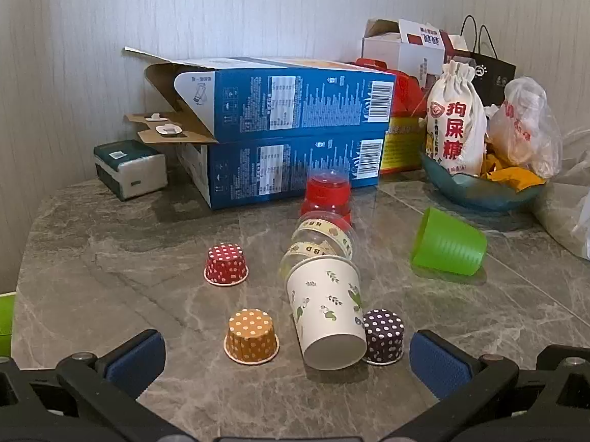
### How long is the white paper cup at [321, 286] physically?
3.8 inches

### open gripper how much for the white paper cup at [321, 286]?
2.2 inches

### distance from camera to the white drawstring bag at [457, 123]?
21.1 inches

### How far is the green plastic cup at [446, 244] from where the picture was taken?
16.0 inches

